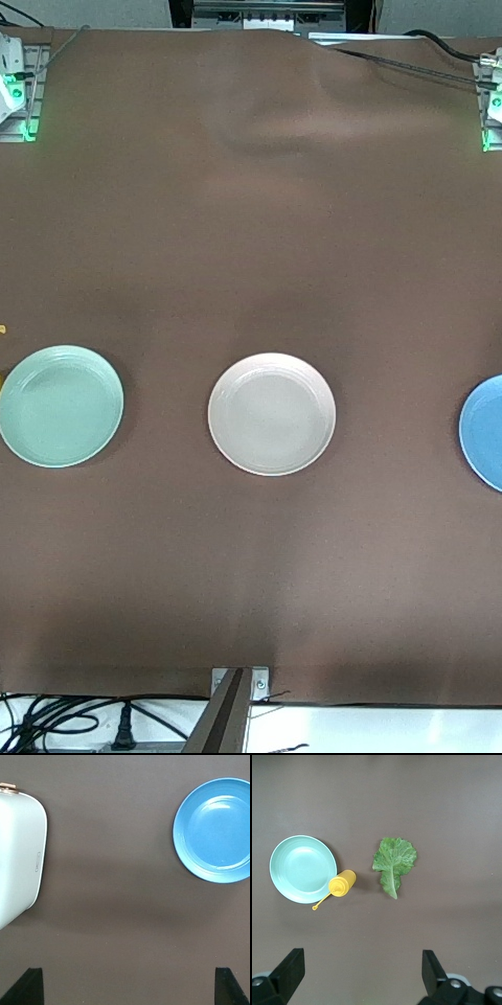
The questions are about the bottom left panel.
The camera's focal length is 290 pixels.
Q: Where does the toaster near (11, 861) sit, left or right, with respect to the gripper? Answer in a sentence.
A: Relative to the gripper, the toaster near (11, 861) is on the left.
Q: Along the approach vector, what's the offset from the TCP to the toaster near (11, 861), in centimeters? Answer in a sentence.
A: The approach-axis offset between the TCP and the toaster near (11, 861) is 27.1 cm.
